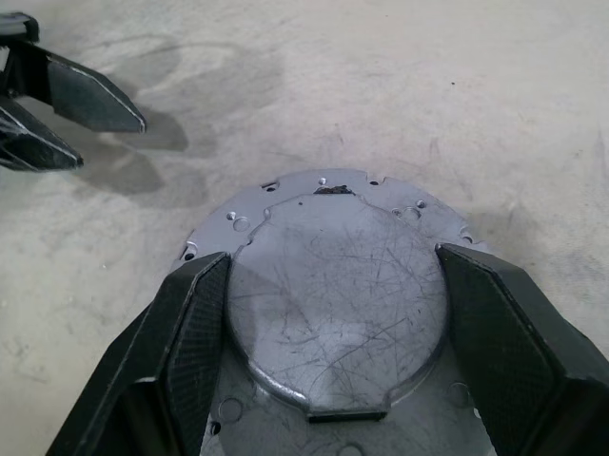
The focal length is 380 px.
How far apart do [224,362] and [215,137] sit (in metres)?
0.146

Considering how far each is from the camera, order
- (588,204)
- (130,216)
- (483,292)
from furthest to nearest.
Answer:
(130,216), (588,204), (483,292)

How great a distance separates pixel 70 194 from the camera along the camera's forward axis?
0.199m

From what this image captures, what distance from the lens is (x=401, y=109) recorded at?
7.67 inches

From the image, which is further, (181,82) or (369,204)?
(181,82)

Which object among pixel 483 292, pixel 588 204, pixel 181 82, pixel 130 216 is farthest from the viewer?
pixel 181 82

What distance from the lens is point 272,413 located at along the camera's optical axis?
0.082 meters

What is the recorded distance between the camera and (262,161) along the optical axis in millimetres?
190

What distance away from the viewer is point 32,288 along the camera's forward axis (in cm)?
16.2

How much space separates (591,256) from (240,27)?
27.0 centimetres

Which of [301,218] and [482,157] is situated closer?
[301,218]

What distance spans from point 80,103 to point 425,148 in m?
0.166

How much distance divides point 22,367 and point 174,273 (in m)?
0.101

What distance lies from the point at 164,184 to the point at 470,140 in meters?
0.150

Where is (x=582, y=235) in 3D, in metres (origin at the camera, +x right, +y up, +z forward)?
(0.103, -0.002, 0.135)

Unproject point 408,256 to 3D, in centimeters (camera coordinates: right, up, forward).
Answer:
(2.9, -0.7, 9.9)

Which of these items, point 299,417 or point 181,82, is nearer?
point 299,417

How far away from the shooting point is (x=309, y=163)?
7.20 inches

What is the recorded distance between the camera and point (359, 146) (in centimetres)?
18.4

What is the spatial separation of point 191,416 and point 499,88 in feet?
0.669

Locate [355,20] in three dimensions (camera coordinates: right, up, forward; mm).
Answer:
(40, 148, 264)

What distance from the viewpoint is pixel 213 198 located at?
0.590ft

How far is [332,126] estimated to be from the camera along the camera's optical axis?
0.645 feet
